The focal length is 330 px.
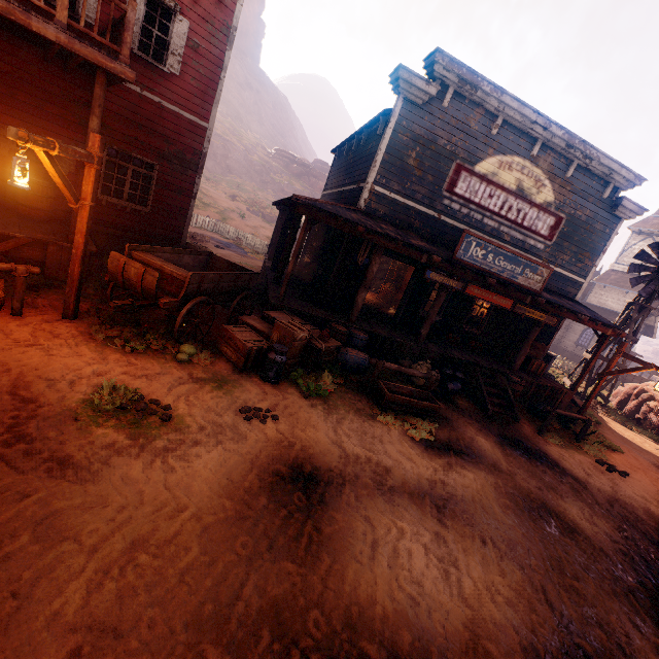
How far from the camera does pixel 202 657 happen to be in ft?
8.29

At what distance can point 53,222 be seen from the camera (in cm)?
855

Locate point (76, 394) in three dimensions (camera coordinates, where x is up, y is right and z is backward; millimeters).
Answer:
(-911, -3521, -4590)

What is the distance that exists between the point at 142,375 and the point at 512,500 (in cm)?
694

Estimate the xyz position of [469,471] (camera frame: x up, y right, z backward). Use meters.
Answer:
(-2.79, 2.75, -6.49)

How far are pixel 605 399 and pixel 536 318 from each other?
29.9 feet

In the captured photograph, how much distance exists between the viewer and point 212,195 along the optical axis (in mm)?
33750

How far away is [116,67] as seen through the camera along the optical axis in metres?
6.47

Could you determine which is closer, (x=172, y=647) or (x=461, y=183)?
(x=172, y=647)

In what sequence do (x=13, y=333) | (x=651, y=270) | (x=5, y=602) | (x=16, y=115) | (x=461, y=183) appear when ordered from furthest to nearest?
(x=651, y=270)
(x=461, y=183)
(x=16, y=115)
(x=13, y=333)
(x=5, y=602)

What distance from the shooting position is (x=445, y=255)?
959 cm

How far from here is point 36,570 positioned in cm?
265

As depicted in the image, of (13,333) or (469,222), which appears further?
(469,222)

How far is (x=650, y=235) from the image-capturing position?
29.7m

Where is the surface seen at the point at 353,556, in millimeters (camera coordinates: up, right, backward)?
(-2619, 279, -3801)

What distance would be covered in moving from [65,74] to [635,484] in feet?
60.2

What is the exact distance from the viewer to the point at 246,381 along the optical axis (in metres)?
6.59

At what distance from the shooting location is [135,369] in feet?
18.6

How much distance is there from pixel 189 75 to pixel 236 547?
12232 mm

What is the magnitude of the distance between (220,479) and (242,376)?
110 inches

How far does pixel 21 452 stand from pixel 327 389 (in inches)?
205

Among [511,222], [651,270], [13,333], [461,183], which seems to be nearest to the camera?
[13,333]
